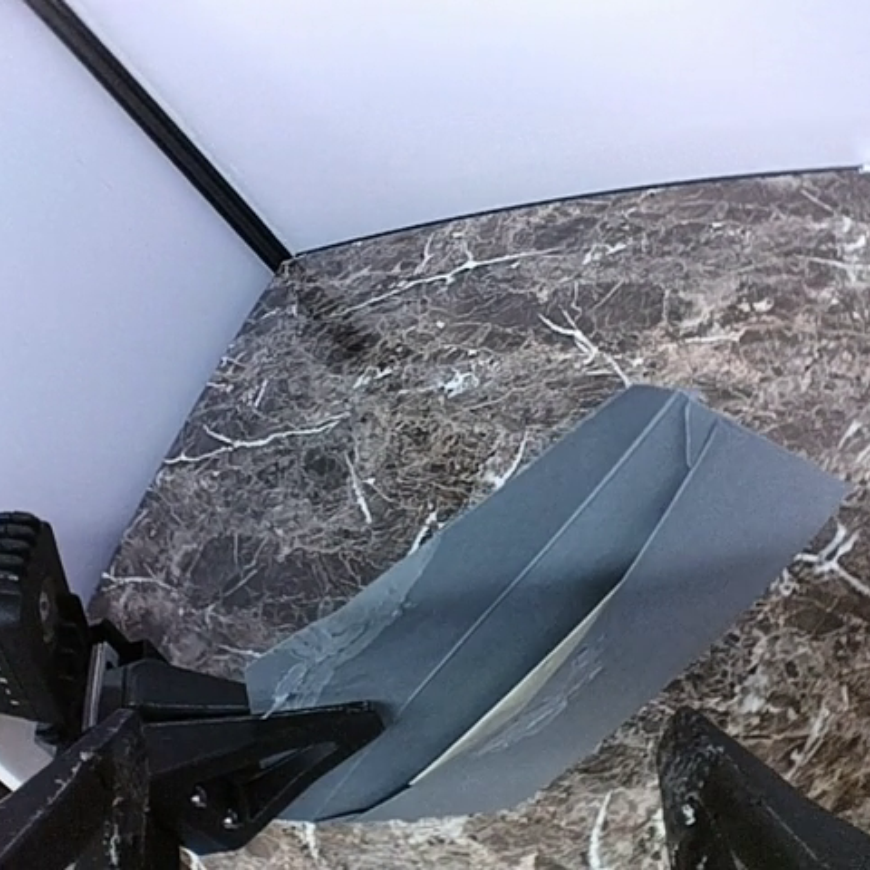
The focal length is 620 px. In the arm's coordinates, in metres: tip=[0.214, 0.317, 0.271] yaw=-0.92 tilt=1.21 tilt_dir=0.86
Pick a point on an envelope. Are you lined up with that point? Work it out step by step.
Envelope: at (504, 647)
Going straight down, the gripper lands at: (654, 819)
Gap right in the image ≈ -0.006 m
Gap up in the image ≈ 0.043 m
Image right, in the arm's axes = (cos(yaw), sin(yaw)) = (cos(-0.92), sin(-0.92)) = (0.606, -0.796)
Image up, in the arm's axes = (-sin(yaw), cos(yaw)) = (0.796, 0.606)
Move = gap right × image right + gap up × image up = -0.006 × (0.606, -0.796) + 0.043 × (0.796, 0.606) = (0.031, 0.031) m
Goal = tip + move = (0.214, 0.317) + (0.031, 0.031) = (0.245, 0.348) m
Length of the move = √(0.031² + 0.031²) = 0.044 m
Lined up (within 0.02 m)? 0.044 ≥ 0.02, so no
